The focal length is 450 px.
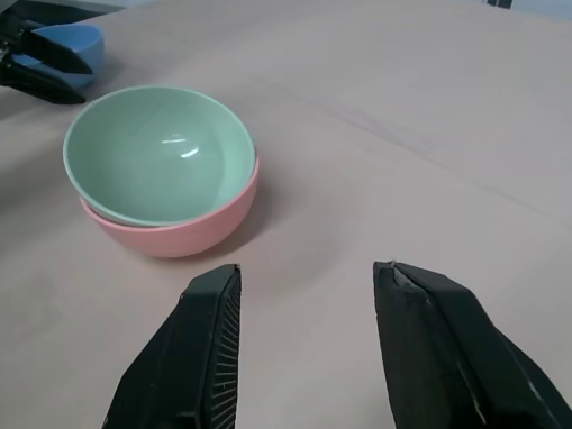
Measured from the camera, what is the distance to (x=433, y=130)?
44.1 centimetres

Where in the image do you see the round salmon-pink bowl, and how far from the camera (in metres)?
(179, 228), 0.273 metres

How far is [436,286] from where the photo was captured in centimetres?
7.6

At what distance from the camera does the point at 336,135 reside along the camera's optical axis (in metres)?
0.443

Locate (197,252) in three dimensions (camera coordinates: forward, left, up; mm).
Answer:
(302, 61, -26)

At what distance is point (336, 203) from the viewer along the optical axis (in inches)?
14.39

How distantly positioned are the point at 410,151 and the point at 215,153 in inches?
7.34

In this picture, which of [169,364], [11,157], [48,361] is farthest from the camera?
[11,157]

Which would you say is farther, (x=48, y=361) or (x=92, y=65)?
(x=92, y=65)

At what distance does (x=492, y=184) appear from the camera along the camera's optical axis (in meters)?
0.377

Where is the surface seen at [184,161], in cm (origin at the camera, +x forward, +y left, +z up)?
(35.2, 8.1, 4.3)

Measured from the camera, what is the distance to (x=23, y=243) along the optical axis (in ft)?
1.153

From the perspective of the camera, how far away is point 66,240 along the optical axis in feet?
1.152

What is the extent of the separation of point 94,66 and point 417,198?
40.6 centimetres

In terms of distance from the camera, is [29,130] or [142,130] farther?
[29,130]

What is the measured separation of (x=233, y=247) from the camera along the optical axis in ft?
1.096

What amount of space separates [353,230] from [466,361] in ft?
0.927

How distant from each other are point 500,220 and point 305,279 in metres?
0.162
